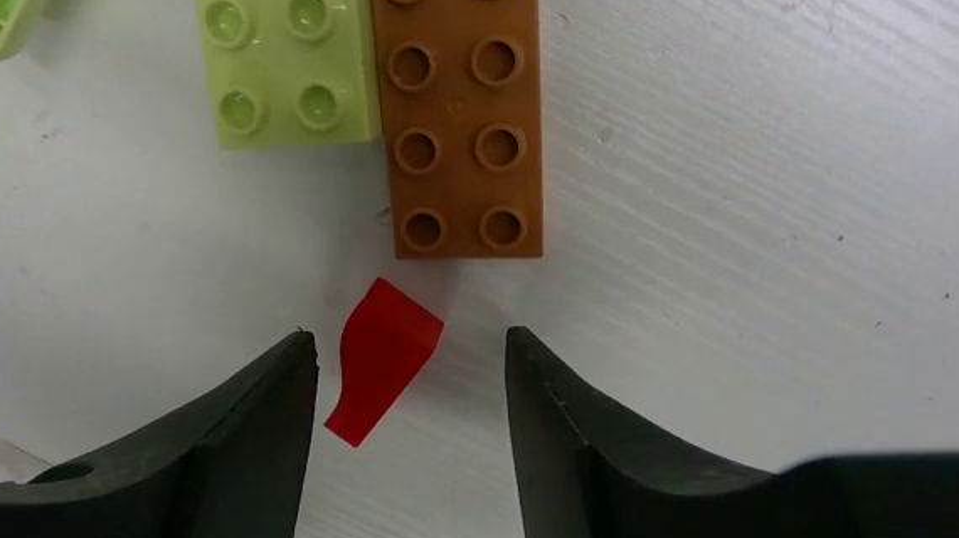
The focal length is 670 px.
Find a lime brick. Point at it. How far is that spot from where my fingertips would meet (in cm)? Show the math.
Where the fingertips would meet: pixel (410, 343), depth ~ 14.9 cm
Lime brick: pixel (286, 37), depth ~ 12.2 cm
Ahead = object depth - fingertip depth = 12.2 - 14.9 = -2.7 cm
Right of the fingertips ~ -2.2 cm
Down from the fingertips ~ -5.9 cm
Straight-line distance = sqrt(ahead**2 + right**2 + down**2) = sqrt((-2.7)**2 + (-2.2)**2 + (-5.9)**2) = 6.9 cm
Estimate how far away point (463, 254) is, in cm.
13.6
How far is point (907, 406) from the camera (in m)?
0.142
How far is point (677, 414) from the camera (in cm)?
15.2
